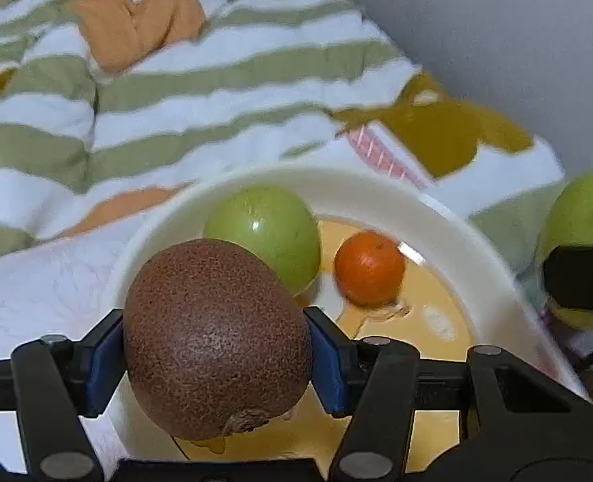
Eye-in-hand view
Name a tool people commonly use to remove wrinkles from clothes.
An iron

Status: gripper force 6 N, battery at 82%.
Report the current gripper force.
The gripper force is 6 N.

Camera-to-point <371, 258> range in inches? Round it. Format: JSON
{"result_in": 10}

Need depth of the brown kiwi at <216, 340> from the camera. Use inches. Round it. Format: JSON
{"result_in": 5}

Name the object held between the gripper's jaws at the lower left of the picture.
It is a brown, fuzzy-skinned fruit that looks like a kiwi.

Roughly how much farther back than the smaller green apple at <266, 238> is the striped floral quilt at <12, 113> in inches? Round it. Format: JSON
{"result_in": 11}

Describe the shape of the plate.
Round

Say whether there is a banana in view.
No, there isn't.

